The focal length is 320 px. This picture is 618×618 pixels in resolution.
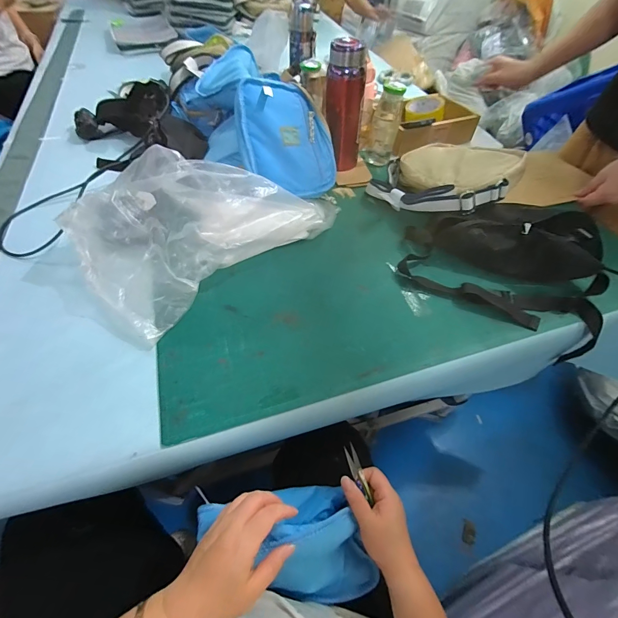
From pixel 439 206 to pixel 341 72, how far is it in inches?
12.77

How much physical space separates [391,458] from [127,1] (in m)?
2.275

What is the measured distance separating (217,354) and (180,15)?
1489mm

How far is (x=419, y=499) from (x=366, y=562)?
730mm

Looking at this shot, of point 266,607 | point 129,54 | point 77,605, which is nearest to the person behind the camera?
point 266,607

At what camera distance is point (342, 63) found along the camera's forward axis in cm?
61.4

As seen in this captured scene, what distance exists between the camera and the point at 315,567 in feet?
1.302

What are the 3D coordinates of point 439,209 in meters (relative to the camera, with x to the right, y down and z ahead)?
(0.247, -0.189, 0.608)

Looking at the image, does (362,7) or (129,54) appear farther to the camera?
(362,7)

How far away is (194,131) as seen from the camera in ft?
2.372

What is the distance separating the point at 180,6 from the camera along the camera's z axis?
1.245 m

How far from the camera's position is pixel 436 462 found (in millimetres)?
1110

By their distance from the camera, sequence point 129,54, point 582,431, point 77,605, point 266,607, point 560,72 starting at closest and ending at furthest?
point 266,607 → point 77,605 → point 582,431 → point 129,54 → point 560,72

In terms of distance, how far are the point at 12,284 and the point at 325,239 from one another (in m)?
0.542

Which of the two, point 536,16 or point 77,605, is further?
point 536,16

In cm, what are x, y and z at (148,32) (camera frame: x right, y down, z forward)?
(-62.9, -108.6, 126.0)

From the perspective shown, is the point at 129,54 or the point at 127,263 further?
the point at 129,54

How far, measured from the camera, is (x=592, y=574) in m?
0.634

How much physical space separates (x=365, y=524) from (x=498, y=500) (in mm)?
910

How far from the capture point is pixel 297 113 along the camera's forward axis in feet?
2.007

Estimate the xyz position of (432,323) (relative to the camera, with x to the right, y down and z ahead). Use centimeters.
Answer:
(19.5, 2.3, 50.7)

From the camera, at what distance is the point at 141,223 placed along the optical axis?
496 mm

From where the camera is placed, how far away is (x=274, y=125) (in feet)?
1.939
